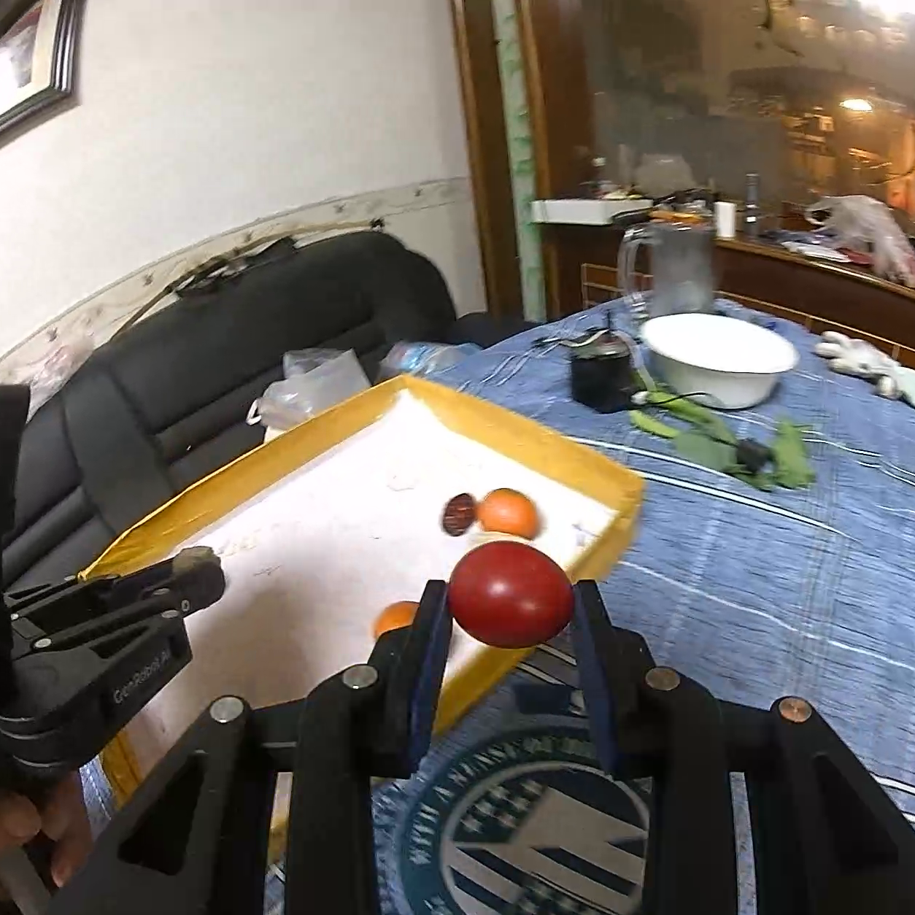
How far off is the white bowl from whoever took this picture (mm)?
401 mm
From this photo, how wide is the smooth red fruit at (511,597) (mm)?
29 mm
